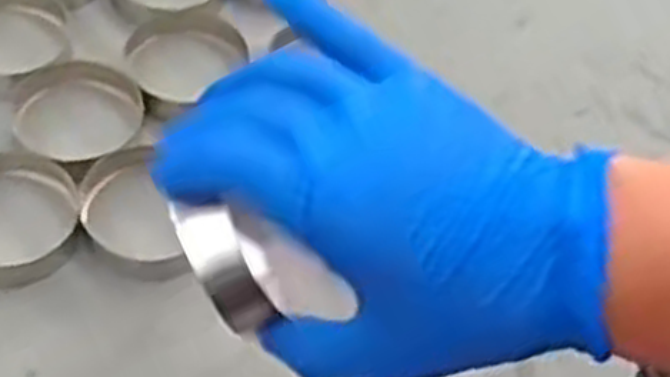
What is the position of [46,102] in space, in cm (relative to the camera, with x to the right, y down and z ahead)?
(-14.3, -4.3, 54.9)

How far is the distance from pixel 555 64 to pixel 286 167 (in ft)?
1.035

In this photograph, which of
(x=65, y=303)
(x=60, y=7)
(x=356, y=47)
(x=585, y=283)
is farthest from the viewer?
(x=60, y=7)

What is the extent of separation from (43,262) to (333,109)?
0.211 meters

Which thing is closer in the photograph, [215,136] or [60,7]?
[215,136]

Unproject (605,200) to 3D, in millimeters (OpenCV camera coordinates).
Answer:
(80, 4, 348)

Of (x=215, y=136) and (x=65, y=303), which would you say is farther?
(x=65, y=303)

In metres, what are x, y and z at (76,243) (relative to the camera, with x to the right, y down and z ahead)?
(-0.120, 0.026, 0.515)

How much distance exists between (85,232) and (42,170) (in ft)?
0.127

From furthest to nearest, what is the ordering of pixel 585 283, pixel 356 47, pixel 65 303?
pixel 65 303, pixel 356 47, pixel 585 283

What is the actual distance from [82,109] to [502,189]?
0.888 ft

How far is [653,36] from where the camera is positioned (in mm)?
649

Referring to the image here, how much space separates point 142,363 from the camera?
48.3cm

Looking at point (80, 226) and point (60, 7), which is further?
point (60, 7)

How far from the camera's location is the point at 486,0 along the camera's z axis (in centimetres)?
65.4

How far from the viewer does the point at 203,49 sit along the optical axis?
59.2 cm

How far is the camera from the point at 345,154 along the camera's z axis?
0.347 meters

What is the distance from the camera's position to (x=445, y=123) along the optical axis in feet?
1.183

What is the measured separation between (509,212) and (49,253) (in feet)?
0.819

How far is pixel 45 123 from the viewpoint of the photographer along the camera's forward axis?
544 millimetres

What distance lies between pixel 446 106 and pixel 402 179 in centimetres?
3.2

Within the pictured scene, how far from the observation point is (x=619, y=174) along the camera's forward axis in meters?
0.352

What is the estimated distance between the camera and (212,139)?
365 millimetres
